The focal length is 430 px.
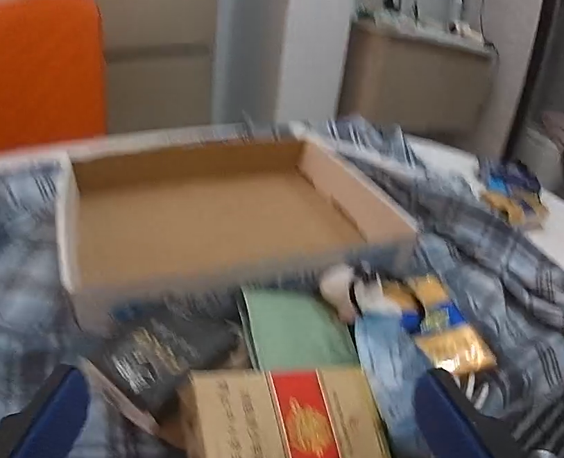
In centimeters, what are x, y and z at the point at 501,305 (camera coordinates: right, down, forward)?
(16.8, 5.6, 29.1)

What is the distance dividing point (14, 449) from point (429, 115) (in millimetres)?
1834

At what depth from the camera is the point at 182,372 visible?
0.583 feet

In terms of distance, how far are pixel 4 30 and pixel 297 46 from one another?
3.063ft

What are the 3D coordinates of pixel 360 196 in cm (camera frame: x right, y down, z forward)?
(6.8, -2.8, 36.3)

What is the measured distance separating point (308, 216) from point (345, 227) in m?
0.034

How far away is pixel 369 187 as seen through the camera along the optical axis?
1.153 ft

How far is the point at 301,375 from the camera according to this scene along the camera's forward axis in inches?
7.06

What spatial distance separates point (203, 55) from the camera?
3.521 ft

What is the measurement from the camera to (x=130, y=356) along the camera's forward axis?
179 mm

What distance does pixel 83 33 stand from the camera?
0.529 metres

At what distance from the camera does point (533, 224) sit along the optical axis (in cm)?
43.4

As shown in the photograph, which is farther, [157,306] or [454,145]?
[454,145]

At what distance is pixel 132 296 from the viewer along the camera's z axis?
223 mm

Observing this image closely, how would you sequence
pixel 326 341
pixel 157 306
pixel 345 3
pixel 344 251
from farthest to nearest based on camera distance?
pixel 345 3 → pixel 344 251 → pixel 326 341 → pixel 157 306

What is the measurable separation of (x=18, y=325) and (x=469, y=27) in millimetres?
2139

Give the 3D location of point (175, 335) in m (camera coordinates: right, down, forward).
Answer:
(-0.050, 0.051, 0.195)

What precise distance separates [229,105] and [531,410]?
5.447 ft

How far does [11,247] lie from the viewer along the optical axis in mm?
287

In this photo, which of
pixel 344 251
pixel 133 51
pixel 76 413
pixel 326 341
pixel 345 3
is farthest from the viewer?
pixel 345 3

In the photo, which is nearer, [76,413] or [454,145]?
[76,413]

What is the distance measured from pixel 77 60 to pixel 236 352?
523 millimetres

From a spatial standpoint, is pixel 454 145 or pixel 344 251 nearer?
pixel 344 251
